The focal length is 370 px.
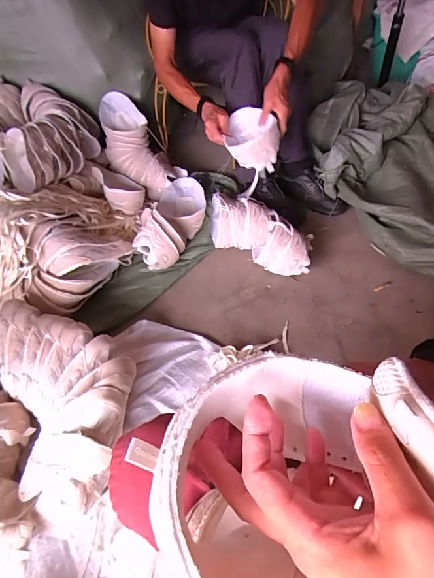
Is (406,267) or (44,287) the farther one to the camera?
(406,267)

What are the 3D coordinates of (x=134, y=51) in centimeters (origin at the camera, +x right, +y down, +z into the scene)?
(-31.0, -90.0, 138.4)

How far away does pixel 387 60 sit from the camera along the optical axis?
152.6 cm

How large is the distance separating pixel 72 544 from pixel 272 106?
1.109 meters

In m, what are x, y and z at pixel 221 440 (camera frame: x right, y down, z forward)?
(0.004, 0.140, 0.341)

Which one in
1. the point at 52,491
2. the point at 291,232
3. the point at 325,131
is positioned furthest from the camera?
the point at 325,131

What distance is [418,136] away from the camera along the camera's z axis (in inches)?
47.17

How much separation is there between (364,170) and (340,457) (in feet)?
3.785

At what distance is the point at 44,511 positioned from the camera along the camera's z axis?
64.1 cm

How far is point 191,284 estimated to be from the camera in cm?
112.8

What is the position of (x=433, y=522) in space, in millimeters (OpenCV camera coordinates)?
(92, 99, 158)

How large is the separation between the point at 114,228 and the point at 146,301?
0.277 metres

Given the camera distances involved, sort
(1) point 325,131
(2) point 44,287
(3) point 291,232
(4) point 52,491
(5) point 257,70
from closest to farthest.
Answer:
(4) point 52,491 < (2) point 44,287 < (3) point 291,232 < (5) point 257,70 < (1) point 325,131

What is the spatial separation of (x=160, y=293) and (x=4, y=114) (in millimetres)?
825

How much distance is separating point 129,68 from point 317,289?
3.626ft

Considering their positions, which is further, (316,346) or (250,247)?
(250,247)

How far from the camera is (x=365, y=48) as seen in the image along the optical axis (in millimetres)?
1809

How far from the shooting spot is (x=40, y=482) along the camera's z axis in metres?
0.663

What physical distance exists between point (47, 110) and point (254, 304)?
940 mm

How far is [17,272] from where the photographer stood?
3.001 ft

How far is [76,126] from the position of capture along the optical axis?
1264mm

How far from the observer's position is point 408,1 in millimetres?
1487

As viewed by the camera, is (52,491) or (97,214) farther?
(97,214)
